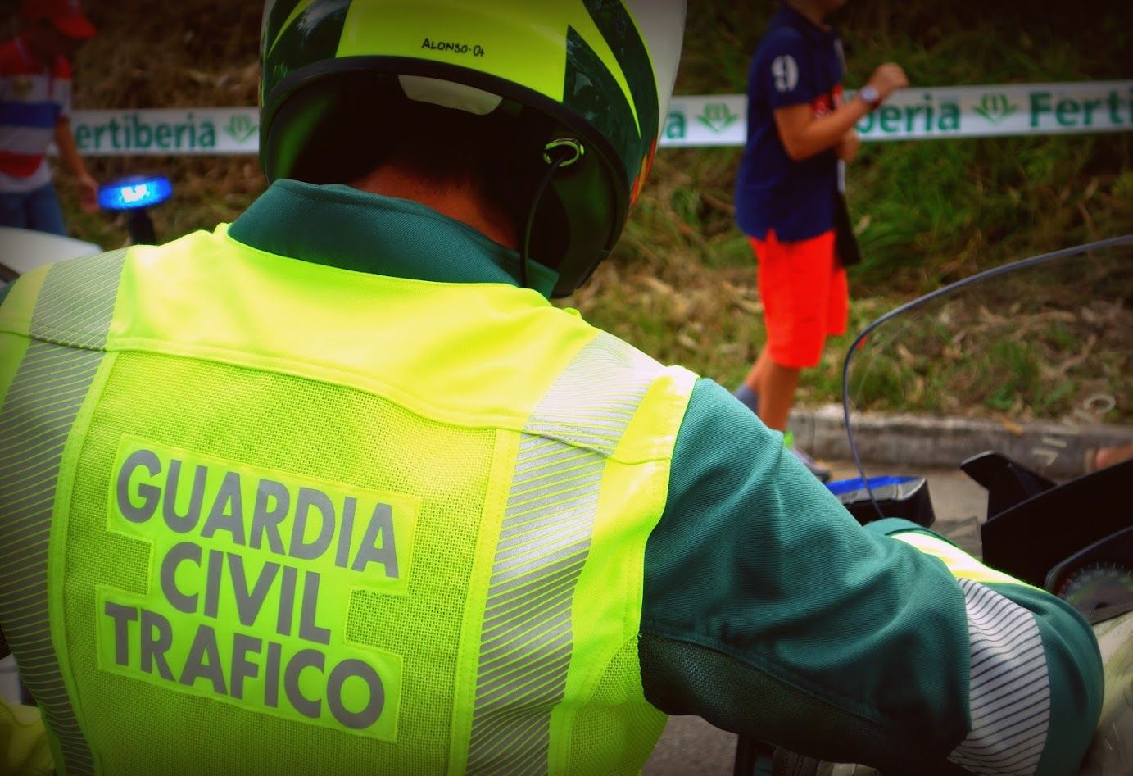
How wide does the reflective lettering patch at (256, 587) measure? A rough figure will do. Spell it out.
Twenty centimetres.
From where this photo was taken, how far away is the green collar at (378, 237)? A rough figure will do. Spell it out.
One hundred eight centimetres.
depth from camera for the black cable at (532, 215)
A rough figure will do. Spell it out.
One hundred seventeen centimetres.
